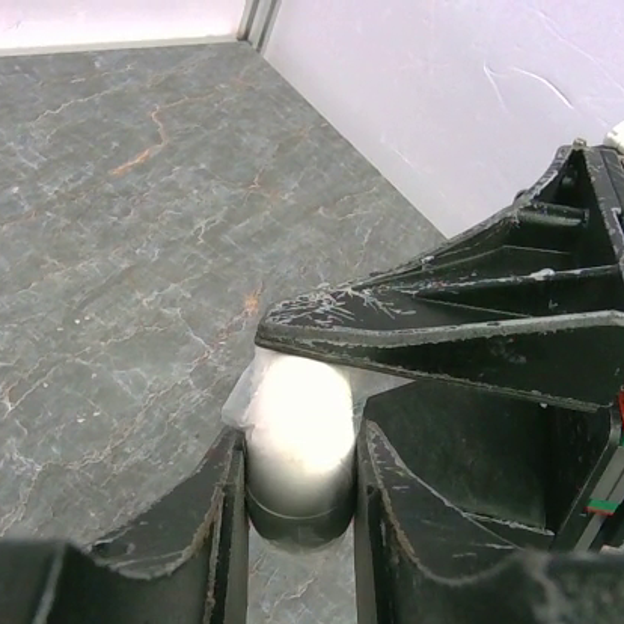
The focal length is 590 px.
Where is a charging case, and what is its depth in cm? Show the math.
Position in the image: (303, 410)
Edge pixels: (300, 357), (300, 550)
Span in the image = 550 - 357 = 193 px
True span ≈ 4.2 cm
Depth = focal length × true span / span in the image = 590 × 4.2 / 193 = 12.8 cm
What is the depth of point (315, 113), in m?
0.68
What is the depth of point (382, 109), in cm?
68.0
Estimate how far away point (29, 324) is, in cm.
39.0
